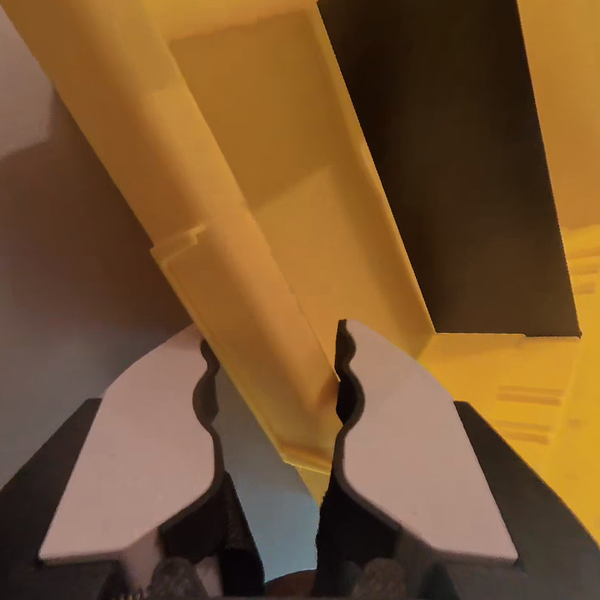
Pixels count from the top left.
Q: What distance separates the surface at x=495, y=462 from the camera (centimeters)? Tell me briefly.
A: The surface at x=495, y=462 is at a depth of 7.7 centimeters.
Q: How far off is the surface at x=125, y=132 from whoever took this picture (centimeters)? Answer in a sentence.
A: The surface at x=125, y=132 has a depth from the camera of 8.8 centimeters.
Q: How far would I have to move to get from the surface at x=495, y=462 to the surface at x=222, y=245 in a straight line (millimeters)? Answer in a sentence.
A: The actual distance between the surface at x=495, y=462 and the surface at x=222, y=245 is close to 72 millimeters.
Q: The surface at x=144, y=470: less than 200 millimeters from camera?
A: Yes
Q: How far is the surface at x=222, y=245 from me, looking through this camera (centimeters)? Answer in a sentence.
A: The surface at x=222, y=245 lies at roughly 9.3 centimeters from the camera.
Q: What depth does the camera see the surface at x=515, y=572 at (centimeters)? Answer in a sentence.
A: The camera is separated from the surface at x=515, y=572 by 5.7 centimeters.
